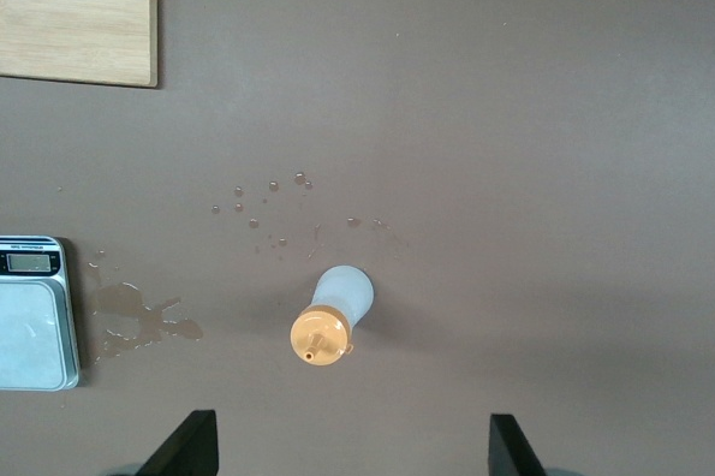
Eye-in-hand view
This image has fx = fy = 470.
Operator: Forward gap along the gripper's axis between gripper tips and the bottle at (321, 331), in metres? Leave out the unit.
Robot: 0.253
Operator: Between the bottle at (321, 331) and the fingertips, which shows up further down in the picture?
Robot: The fingertips
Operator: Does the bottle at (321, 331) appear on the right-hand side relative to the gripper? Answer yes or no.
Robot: No
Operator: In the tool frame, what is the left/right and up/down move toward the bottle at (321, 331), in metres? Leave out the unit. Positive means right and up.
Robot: (-0.046, -0.039)
